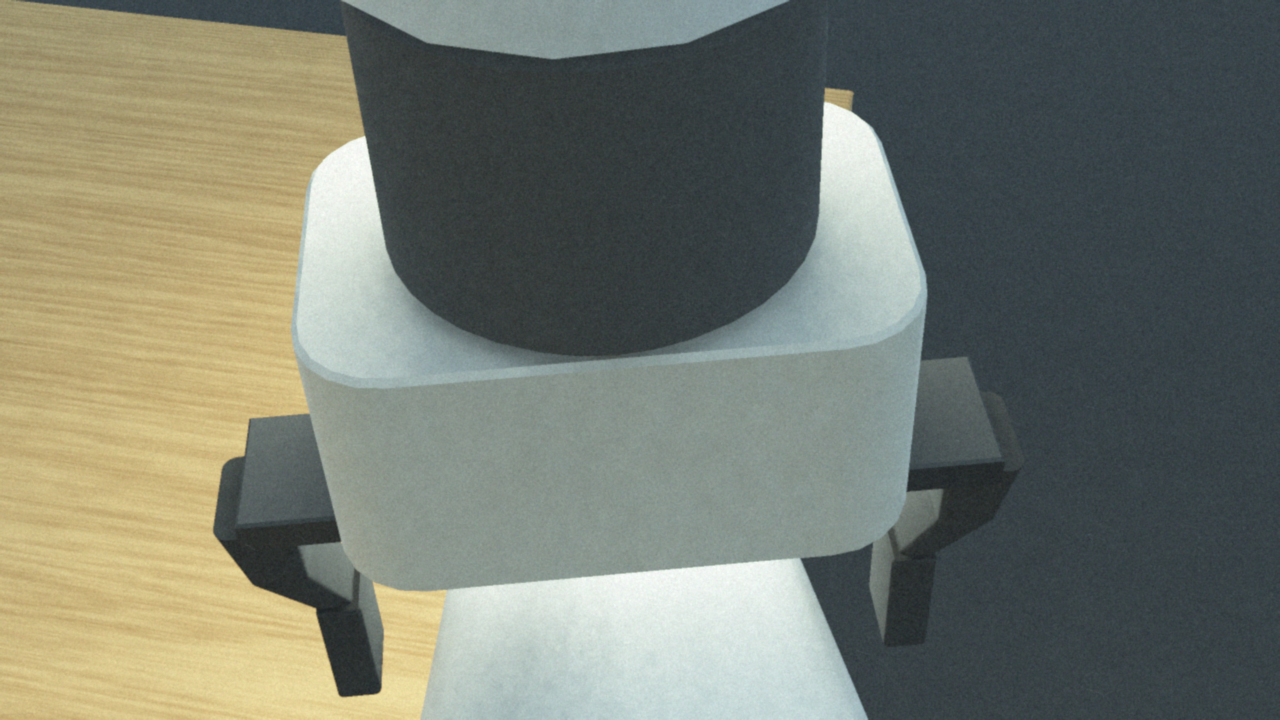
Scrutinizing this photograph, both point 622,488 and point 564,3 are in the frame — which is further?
point 622,488

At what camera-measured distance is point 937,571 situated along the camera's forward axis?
193.6cm

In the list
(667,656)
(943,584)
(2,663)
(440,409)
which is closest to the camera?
(440,409)

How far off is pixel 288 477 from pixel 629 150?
0.315ft

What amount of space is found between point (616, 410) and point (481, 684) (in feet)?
0.23

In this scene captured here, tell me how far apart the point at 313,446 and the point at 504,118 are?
0.305 feet

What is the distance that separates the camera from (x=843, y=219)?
0.731ft

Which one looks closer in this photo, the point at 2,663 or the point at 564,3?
the point at 564,3

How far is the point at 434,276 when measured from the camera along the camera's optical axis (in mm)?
202

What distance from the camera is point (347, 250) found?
22.2 centimetres

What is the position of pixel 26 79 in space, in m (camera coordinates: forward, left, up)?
(1.176, 0.446, 0.204)

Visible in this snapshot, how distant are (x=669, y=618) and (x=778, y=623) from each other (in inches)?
0.80

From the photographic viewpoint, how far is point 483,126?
0.18 meters

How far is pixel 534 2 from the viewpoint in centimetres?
16.5

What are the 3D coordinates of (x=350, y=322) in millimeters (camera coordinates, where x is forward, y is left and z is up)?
(211, 38, 5)

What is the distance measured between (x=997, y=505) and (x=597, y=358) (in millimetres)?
86

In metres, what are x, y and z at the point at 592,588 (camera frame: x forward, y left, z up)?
(0.264, 0.008, -0.037)

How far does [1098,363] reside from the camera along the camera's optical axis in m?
2.25

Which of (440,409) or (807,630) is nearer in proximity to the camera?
(440,409)

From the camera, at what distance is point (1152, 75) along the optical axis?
9.543 feet

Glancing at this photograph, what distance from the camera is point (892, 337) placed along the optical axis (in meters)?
0.21

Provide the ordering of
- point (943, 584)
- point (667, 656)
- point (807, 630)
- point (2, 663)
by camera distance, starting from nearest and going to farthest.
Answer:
point (667, 656)
point (807, 630)
point (2, 663)
point (943, 584)

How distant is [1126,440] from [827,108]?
1.98 m
